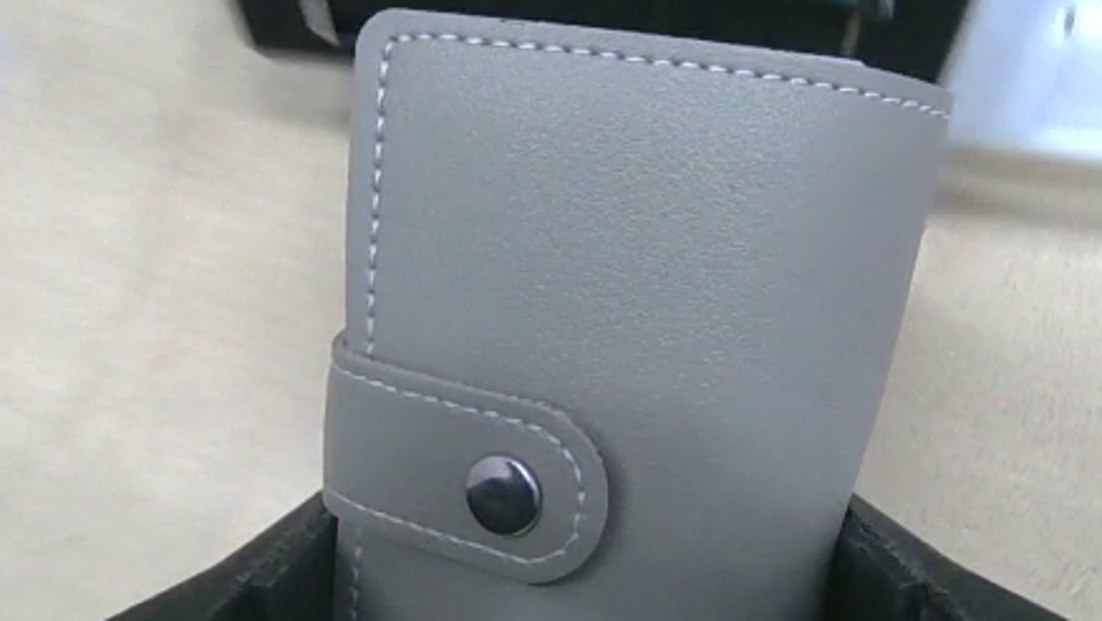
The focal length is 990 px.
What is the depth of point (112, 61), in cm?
21.1
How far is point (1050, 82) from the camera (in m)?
0.155
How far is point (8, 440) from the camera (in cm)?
22.7
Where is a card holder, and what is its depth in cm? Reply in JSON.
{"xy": [631, 246], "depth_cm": 10.9}
